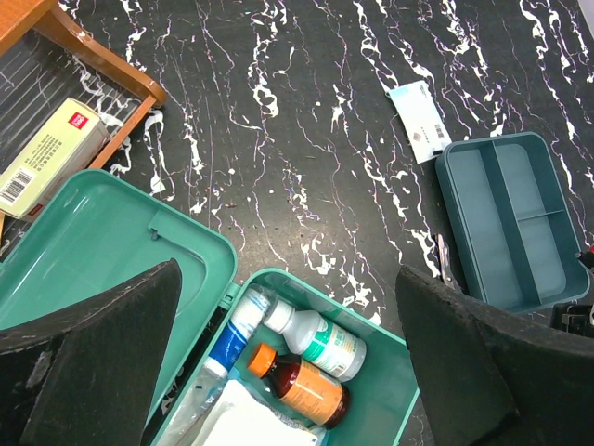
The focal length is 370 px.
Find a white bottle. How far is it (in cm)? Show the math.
Location: (322, 343)
Edges: (269, 311), (361, 366)
Size in the image = √((361 − 269)² + (366 − 311)²) = 107 px
True size ≈ 10.2 cm
Depth = focal length × true size / size in the image = 370 × 10.2 / 107 = 35.3 cm
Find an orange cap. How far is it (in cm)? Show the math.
Location: (261, 361)
Edges: (253, 373), (269, 346)
Size in the image = √((269 − 253)² + (373 − 346)²) = 31 px
True size ≈ 2.8 cm
Depth = focal length × true size / size in the image = 370 × 2.8 / 31 = 33.4 cm
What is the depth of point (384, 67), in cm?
46.7
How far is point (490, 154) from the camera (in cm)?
45.9
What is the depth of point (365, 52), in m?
0.465
